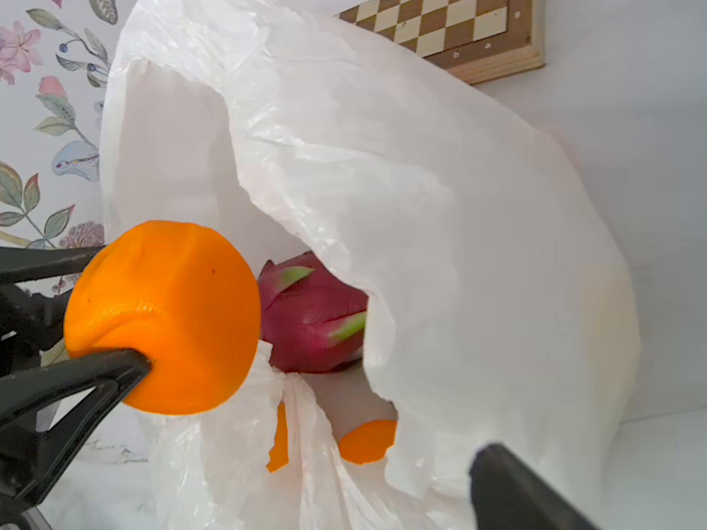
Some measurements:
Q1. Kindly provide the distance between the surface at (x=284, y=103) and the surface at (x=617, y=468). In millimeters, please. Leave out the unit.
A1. 264

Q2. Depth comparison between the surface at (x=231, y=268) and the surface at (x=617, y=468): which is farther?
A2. surface at (x=617, y=468)

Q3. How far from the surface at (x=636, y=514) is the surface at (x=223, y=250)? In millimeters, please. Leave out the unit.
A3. 256

